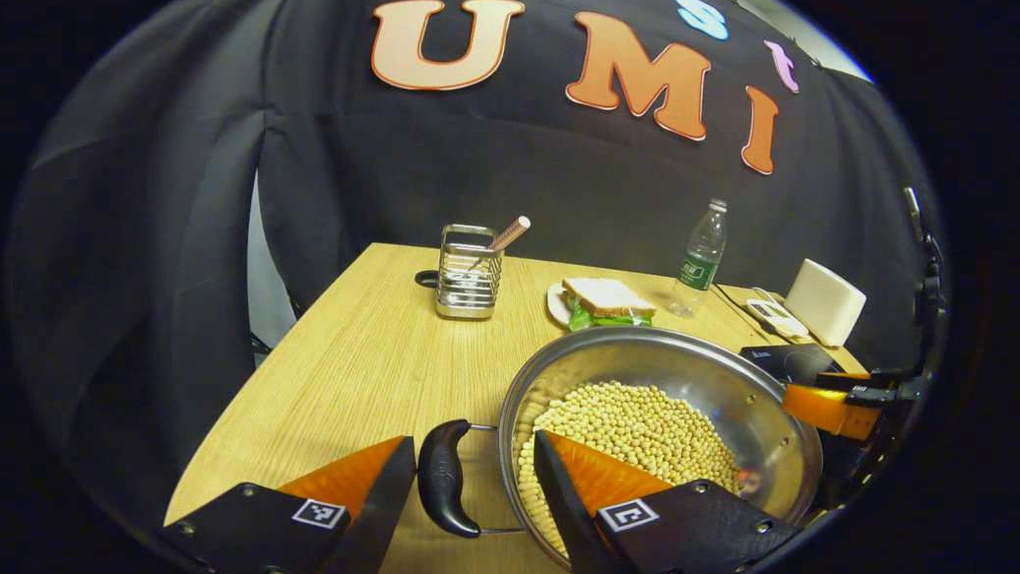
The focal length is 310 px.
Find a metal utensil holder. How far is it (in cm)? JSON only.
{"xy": [469, 275], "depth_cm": 36.1}
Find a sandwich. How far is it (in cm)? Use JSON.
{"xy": [605, 304], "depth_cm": 36.0}
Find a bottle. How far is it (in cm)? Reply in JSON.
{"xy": [705, 248], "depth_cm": 38.6}
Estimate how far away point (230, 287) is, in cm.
49.8
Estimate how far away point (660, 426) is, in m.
0.212
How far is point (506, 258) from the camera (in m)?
0.583
